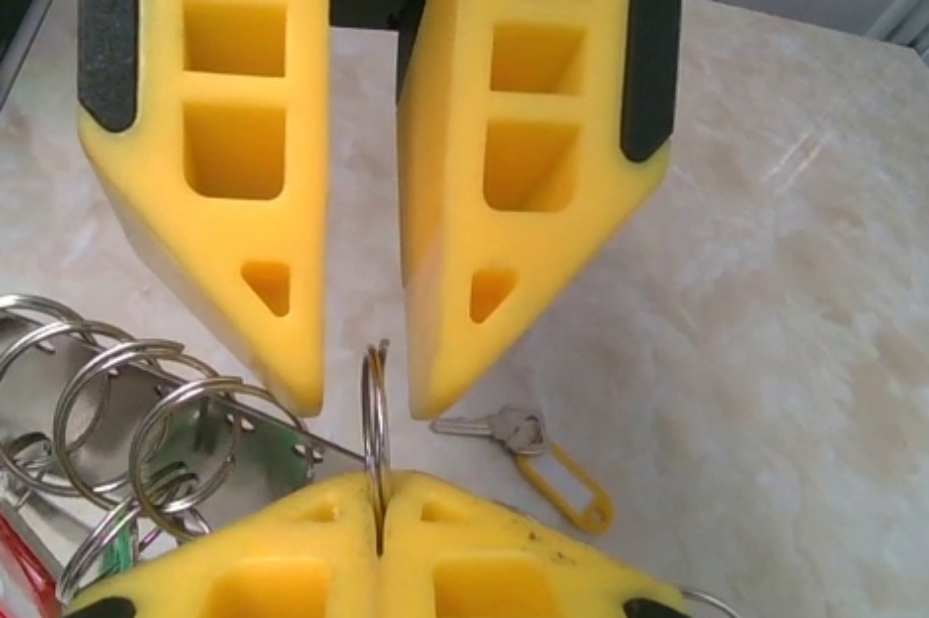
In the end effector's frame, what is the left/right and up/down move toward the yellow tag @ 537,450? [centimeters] Right 6.9 centimeters; down 16.5 centimeters
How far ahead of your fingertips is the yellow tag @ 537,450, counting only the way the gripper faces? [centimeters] 19.3 centimeters
